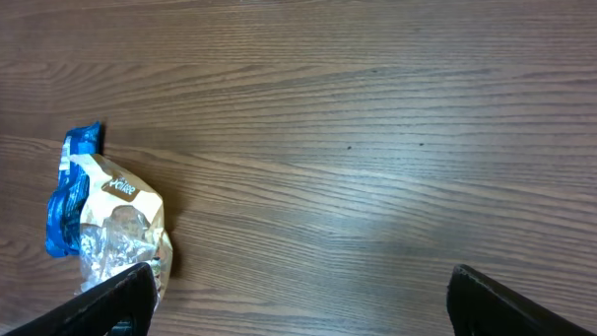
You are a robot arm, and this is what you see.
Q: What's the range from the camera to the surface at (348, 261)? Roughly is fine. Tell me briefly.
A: The surface at (348, 261) lies at roughly 14 in from the camera.
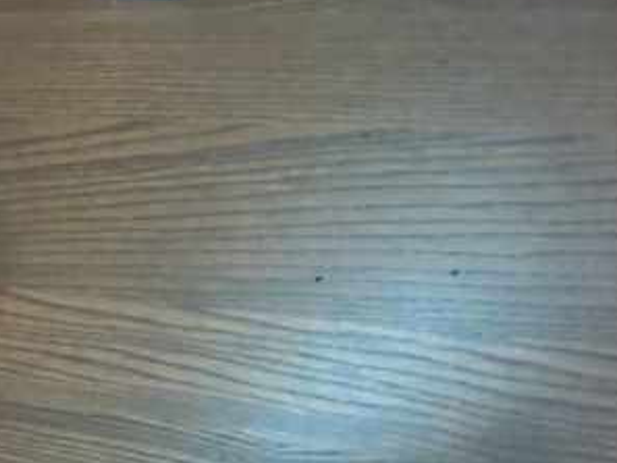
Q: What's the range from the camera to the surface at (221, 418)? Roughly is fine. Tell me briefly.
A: The surface at (221, 418) lies at roughly 15 in from the camera.
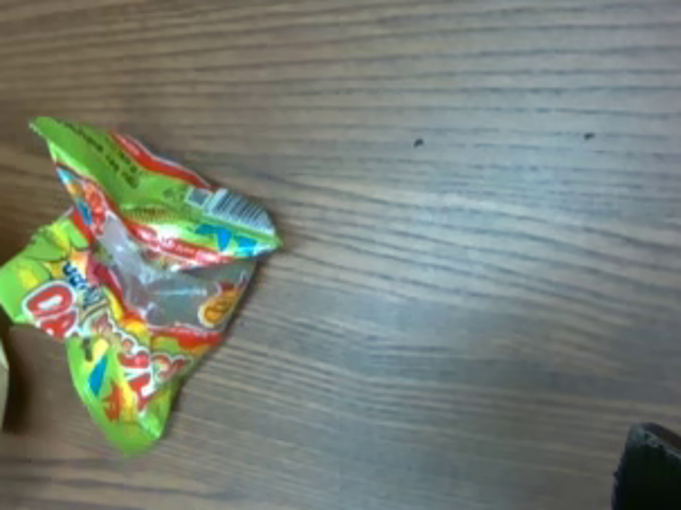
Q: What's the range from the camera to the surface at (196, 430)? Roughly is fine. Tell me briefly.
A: The surface at (196, 430) lies at roughly 15 in from the camera.
